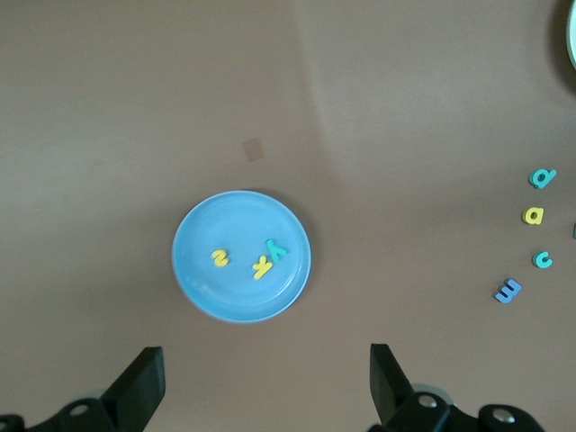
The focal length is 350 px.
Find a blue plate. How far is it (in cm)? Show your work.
Position in the image: (245, 224)
Endpoints: (193, 208), (289, 304)
Size in the image = sqrt((289 - 193)**2 + (304 - 208)**2) = 136 px
Physical size ~ 19.7 cm
Distance from the camera = focal length * physical size / size in the image = 350 * 19.7 / 136 = 50.7 cm
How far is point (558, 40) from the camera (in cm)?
46.5
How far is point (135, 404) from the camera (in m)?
0.123
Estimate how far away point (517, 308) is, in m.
0.543
